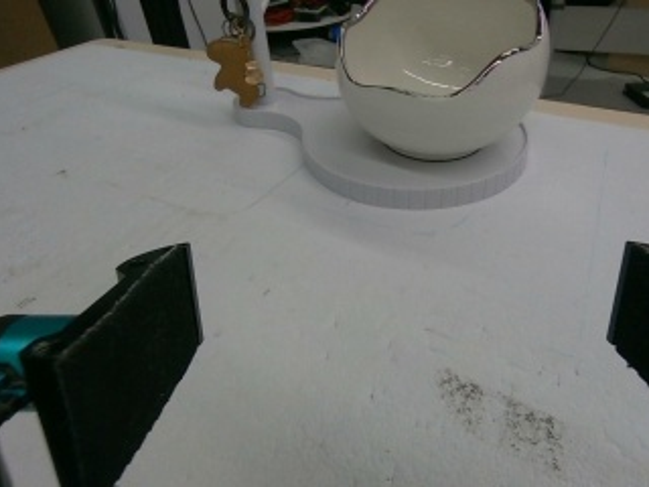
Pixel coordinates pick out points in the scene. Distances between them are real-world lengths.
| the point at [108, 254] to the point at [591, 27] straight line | 181.4 cm |
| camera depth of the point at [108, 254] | 26.8 cm |
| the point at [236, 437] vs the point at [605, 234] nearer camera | The point at [236, 437] |
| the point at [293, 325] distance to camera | 21.4 cm |
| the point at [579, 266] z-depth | 22.5 cm |
